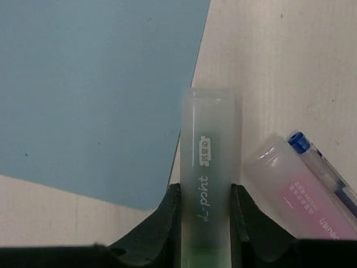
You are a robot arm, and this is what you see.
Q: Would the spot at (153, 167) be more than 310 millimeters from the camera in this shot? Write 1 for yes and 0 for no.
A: 0
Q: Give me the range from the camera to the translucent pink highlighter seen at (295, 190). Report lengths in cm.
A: 13.9 centimeters
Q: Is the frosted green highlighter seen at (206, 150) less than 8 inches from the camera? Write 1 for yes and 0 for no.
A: 1
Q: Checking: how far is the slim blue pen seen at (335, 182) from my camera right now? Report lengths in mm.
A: 143 millimeters
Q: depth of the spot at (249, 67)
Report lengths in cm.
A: 14.6 centimeters
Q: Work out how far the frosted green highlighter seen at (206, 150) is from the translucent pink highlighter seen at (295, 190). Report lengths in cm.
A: 4.5 centimeters
